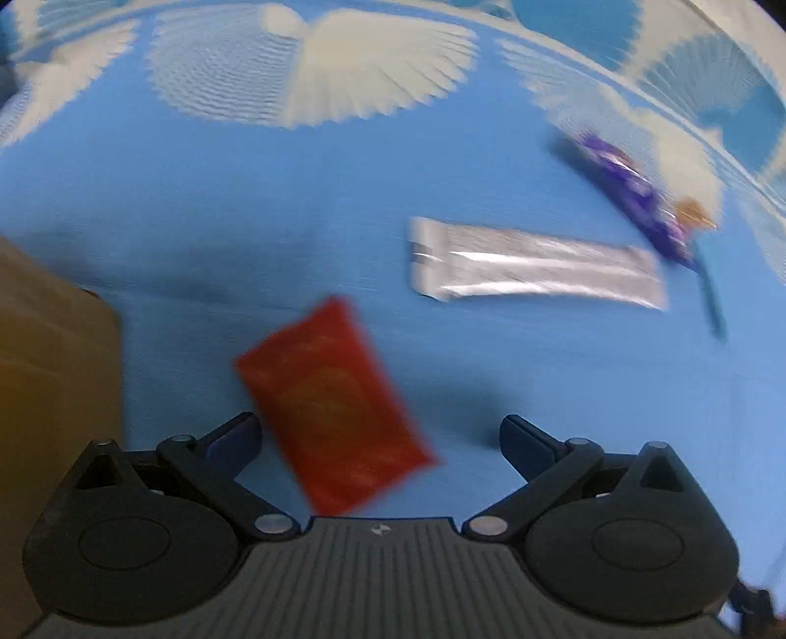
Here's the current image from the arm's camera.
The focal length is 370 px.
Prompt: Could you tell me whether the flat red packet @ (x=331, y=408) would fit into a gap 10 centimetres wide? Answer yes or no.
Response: yes

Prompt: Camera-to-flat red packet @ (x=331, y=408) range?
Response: Estimated at 14.6 centimetres.

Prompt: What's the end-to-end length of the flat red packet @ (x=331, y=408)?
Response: Looks like 8.1 centimetres.

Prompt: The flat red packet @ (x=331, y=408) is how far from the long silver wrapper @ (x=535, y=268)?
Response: Best guess: 11.8 centimetres.

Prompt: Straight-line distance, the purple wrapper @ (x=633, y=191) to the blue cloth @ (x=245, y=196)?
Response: Around 23.0 centimetres, point to point.

